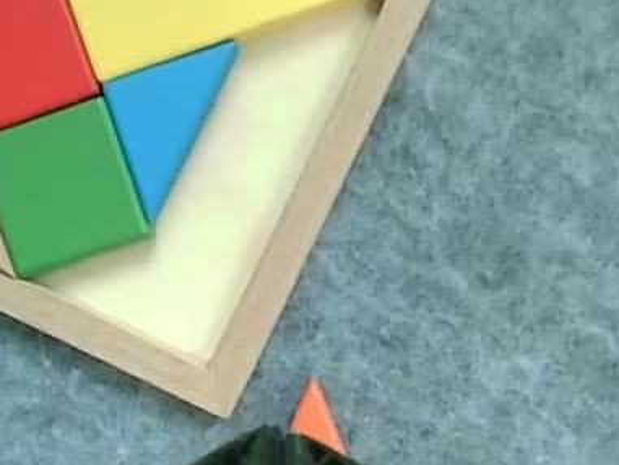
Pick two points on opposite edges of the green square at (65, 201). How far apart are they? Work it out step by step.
Real span ≈ 3.5 cm
Opposite edges: (36, 120), (85, 257)
Span in the image = √((85 - 36)² + (257 - 120)²) = 145 px
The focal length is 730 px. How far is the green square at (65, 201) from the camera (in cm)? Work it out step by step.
Depth = focal length · real span / span in the image = 730 · 3.5 / 145 = 17.6 cm
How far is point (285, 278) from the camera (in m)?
0.187
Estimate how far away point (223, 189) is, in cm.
18.7
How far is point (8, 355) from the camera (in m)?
0.193
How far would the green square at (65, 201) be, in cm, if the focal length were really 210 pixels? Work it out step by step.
Depth = focal length · real span / span in the image = 210 · 3.5 / 145 = 5.1 cm
